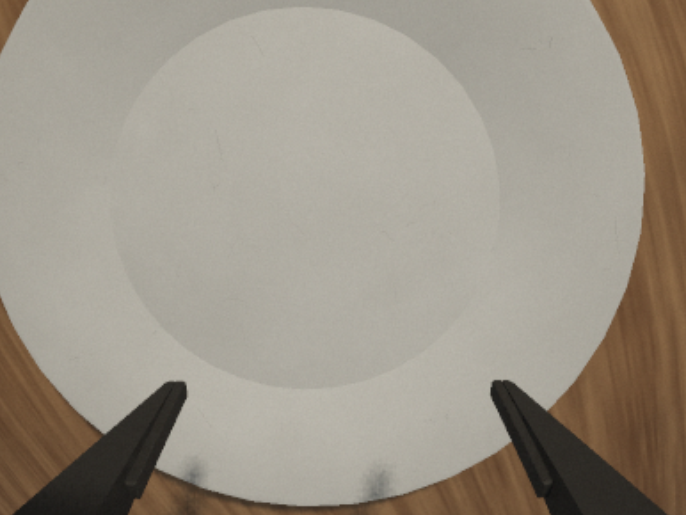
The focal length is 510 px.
Relative to the camera, the point at (x=183, y=226) sits at a depth of 0.187 m.
Of the point at (x=182, y=492) and the plate seen at (x=311, y=174), the one with the larger depth is the point at (x=182, y=492).
The picture puts the point at (x=638, y=476) at a depth of 0.240 m.
The picture puts the point at (x=558, y=208) at a depth of 0.180 m.
The z-distance from the camera to the point at (x=414, y=190) is 0.184 m.
